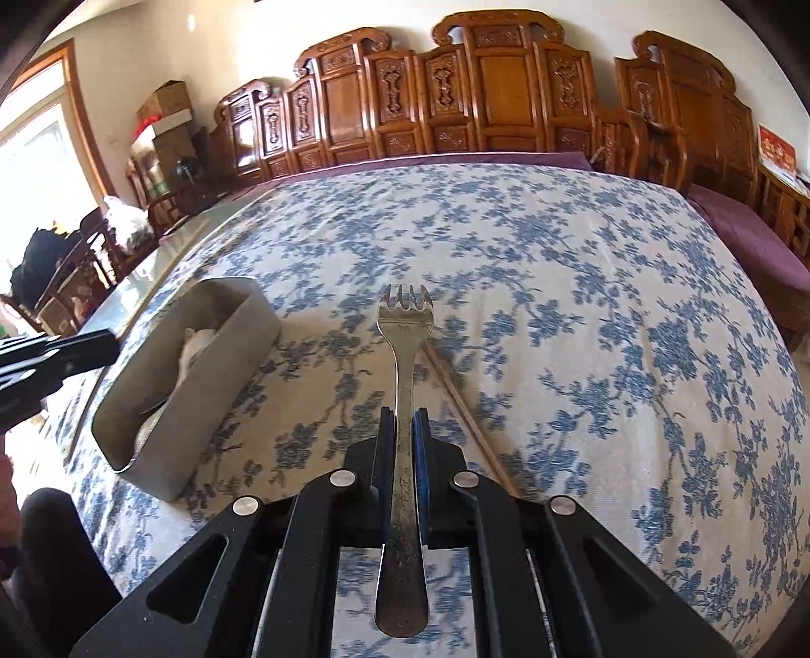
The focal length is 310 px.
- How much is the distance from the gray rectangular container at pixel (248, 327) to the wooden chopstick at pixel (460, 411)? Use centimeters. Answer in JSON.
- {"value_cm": 18.1}
